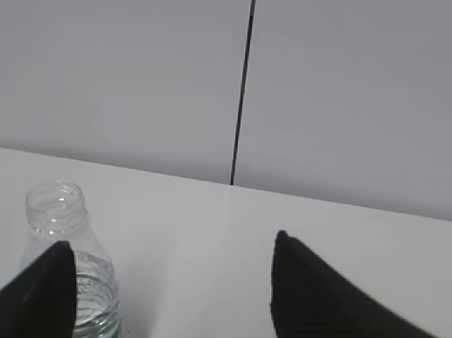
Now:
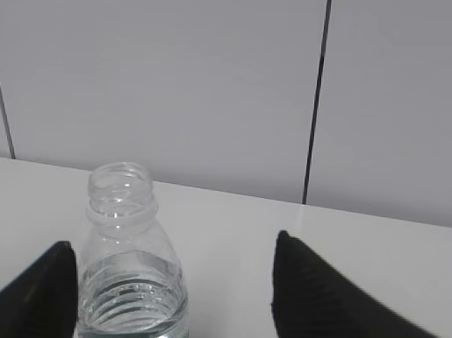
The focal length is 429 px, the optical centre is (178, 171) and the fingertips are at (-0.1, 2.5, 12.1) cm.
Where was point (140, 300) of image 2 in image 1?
[78, 293]
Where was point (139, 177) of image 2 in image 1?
[72, 194]
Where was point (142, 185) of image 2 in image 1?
[76, 203]
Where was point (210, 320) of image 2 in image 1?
[142, 297]
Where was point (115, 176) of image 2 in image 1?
[50, 192]
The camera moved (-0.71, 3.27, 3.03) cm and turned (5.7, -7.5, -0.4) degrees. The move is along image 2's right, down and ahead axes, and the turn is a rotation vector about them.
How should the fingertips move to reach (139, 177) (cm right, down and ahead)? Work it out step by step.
Match in image 1: (72, 194)
Lens distortion: small
With the camera's turn undone = (72, 194) rotated by (-5.7, 7.5, 0.4) degrees = (129, 236)
Disparity in y = 236 − 177 = 59 px
Pixels from centre = 236 − 171 = 65 px
Depth = (focal length × move down − pixels from centre × move ahead) ÷ disparity = (429 × 3.27 − 65 × 3.03) ÷ 59 = (1402.83 − 196.95) ÷ 59 = 1205.88 ÷ 59 = 20.4 cm
Right of the camera = (x − centre x) × depth ÷ focal length = (139 − 178) × 20.4 ÷ 429 = -1.9 cm
Down from the camera = (y − centre y) × depth ÷ focal length = (177 − 171) × 20.4 ÷ 429 = 0.3 cm
From the fingertips = (right, down, depth) − fingertips = (-1.9, 0.3, 20.4) − (-0.1, 2.5, 12.1) = (-1.8, -2.2, 8.3) cm
Between the fingers? no
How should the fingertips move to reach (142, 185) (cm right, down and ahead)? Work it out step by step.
Match in image 1: (76, 203)
Lens distortion: small
With the camera's turn undone = (76, 203) rotated by (-5.7, 7.5, 0.4) degrees = (133, 245)
Disparity in y = 245 − 185 = 60 px
Pixels from centre = 245 − 171 = 74 px
Depth = (focal length × move down − pixels from centre × move ahead) ÷ disparity = (429 × 3.27 − 74 × 3.03) ÷ 60 = (1402.83 − 224.22) ÷ 60 = 1178.61 ÷ 60 = 19.6 cm
Right of the camera = (x − centre x) × depth ÷ focal length = (142 − 178) × 19.6 ÷ 429 = -1.6 cm
Down from the camera = (y − centre y) × depth ÷ focal length = (185 − 171) × 19.6 ÷ 429 = 0.6 cm
From the fingertips = (right, down, depth) − fingertips = (-1.6, 0.6, 19.6) − (-0.1, 2.5, 12.1) = (-1.5, -1.9, 7.5) cm
Between the fingers? no
